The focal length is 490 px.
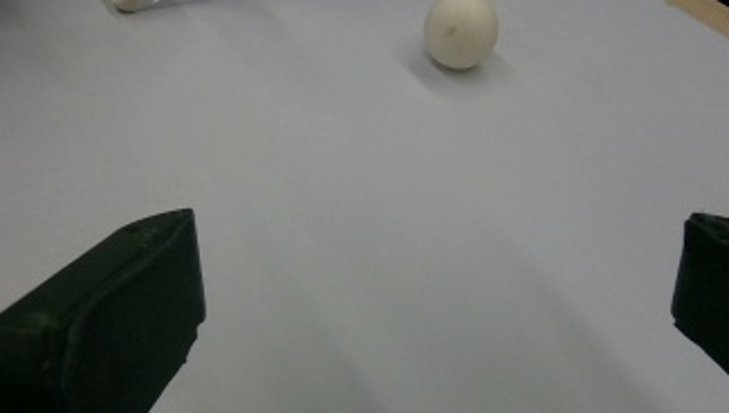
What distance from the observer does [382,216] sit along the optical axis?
202 millimetres

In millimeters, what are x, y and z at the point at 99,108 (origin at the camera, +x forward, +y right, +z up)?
(227, -119, 44)

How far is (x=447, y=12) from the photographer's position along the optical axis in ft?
0.796

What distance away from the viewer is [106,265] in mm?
69

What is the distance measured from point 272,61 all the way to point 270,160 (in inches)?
2.77

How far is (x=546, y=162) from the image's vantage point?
22.9 cm

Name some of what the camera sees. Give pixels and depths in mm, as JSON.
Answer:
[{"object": "ball", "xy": [460, 30], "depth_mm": 240}]

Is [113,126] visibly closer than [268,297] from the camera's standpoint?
No

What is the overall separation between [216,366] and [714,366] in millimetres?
177

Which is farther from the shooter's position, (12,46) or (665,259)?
(12,46)

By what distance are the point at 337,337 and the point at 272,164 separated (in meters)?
0.083

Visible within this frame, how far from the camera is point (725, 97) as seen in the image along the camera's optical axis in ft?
0.894

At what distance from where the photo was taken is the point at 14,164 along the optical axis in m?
0.204

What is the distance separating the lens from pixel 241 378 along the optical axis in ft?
0.523

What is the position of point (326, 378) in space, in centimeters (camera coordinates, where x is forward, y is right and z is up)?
(16.1, -1.2, -5.6)

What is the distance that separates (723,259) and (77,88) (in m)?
0.257

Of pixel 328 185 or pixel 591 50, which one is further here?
pixel 591 50

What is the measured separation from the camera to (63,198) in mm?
196
